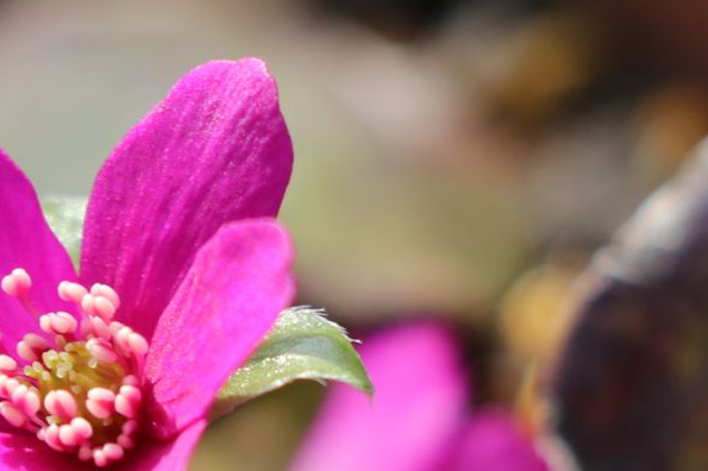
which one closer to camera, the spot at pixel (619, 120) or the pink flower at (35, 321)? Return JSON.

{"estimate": "pink flower at (35, 321)"}

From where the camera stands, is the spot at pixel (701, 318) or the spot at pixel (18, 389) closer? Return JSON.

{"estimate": "spot at pixel (18, 389)"}

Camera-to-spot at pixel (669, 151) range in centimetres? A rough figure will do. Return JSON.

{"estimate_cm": 17}

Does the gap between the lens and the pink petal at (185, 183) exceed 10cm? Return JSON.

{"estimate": false}

